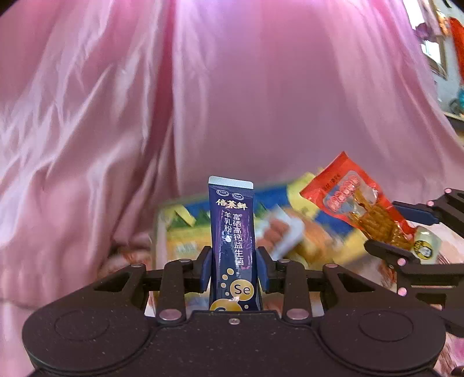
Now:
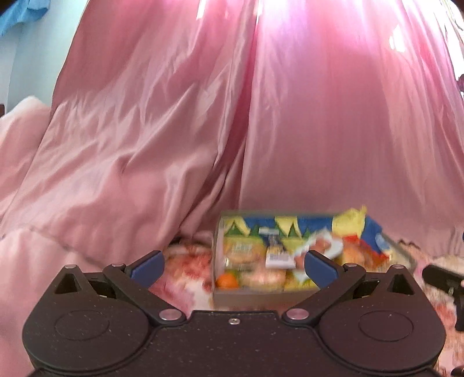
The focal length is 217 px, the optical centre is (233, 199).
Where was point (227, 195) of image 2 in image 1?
[162, 183]
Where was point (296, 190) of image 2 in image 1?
[241, 162]
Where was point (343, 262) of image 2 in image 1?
[307, 248]
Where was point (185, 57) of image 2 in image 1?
[97, 38]
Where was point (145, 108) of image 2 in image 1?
[62, 104]
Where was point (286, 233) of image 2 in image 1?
hidden
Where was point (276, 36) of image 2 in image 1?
out of view
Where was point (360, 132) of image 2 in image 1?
[307, 86]
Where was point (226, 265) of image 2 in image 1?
hidden
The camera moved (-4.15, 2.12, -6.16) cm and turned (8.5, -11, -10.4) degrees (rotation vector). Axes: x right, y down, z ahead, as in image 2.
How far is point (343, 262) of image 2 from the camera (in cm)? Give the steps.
In image 1: (307, 248)
Lens distortion: too large to triangulate
Depth ≈ 28.2 cm
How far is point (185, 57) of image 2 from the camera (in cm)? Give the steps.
In image 1: (97, 38)
Lens distortion: too large to triangulate
Depth ≈ 44.6 cm
